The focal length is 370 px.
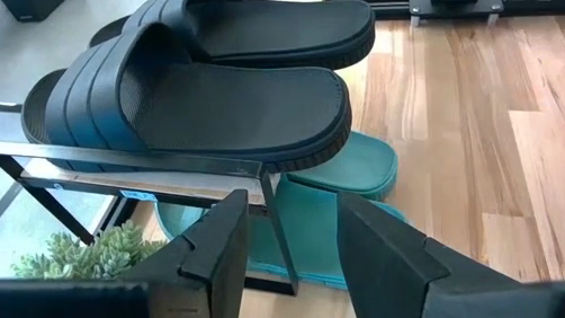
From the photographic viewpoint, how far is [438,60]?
50.2cm

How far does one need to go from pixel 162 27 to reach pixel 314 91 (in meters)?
0.127

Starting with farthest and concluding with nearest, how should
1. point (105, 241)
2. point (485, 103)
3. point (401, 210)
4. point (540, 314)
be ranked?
point (485, 103)
point (401, 210)
point (105, 241)
point (540, 314)

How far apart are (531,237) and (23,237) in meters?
1.979

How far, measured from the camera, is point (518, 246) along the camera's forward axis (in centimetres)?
32.4

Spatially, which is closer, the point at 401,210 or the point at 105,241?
the point at 105,241

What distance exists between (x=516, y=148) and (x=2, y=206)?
221.8cm

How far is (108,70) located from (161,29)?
63 millimetres

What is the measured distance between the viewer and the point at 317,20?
293 millimetres

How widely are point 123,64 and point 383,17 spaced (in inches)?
18.93

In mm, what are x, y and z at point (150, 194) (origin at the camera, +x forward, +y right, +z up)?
(238, -88, -23)

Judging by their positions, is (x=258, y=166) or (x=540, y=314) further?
(x=258, y=166)

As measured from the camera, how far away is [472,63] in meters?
0.487

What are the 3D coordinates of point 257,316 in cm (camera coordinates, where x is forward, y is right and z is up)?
(31.4, -2.2, -13.3)

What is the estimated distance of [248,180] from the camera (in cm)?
21.7

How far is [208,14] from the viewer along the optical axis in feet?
1.080

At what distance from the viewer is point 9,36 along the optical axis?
3.063 m

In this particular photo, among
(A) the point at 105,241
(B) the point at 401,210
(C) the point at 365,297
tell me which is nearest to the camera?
(C) the point at 365,297

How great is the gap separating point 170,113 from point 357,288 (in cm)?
18.7

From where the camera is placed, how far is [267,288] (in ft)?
1.074

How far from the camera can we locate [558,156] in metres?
0.377

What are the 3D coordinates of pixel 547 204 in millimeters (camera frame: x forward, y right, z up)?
(346, 243, -42)
